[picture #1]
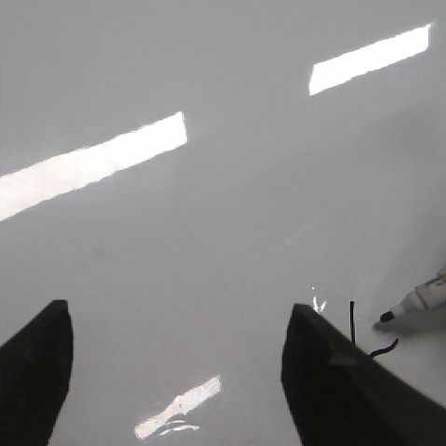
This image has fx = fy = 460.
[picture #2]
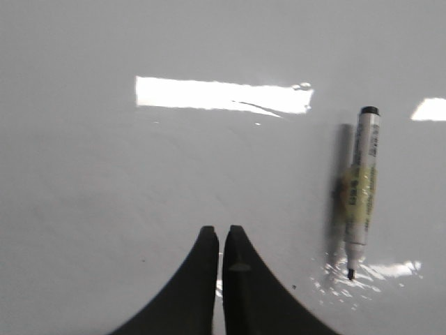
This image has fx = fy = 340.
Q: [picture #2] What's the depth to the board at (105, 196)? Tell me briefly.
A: 21.2 cm, roughly.
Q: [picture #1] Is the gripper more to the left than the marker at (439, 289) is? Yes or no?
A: yes
